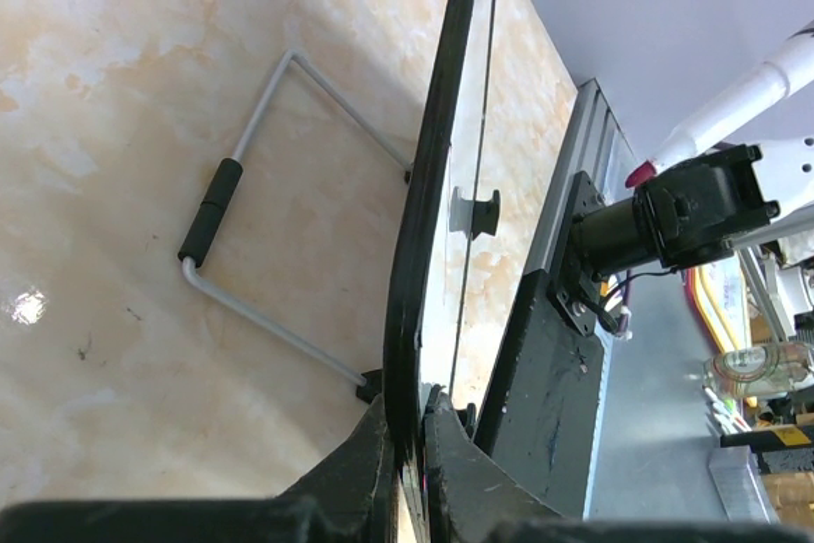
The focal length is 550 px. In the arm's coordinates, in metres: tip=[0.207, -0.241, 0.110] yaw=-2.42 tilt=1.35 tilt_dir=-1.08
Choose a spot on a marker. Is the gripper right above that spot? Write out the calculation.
Marker: at (697, 132)
Going straight down, the gripper lands at: (228, 451)
Offset right in the picture ≈ 0.290 m
Offset up in the picture ≈ 0.269 m
Picture right, in the arm's axes = (cos(yaw), sin(yaw)) = (cos(-2.42), sin(-2.42)) = (-0.751, -0.661)
Picture up, in the arm's axes = (-sin(yaw), cos(yaw)) = (0.661, -0.751)
Move = offset right × picture right + offset up × picture up = 0.290 × (-0.751, -0.661) + 0.269 × (0.661, -0.751) = (-0.040, -0.394) m
Target = tip + move = (0.207, -0.241) + (-0.040, -0.394) = (0.167, -0.635) m
Distance to move = √((-0.040)² + (-0.394)²) = 0.396 m
Lined up (within 0.02 m)? 0.396 ≥ 0.02, so no
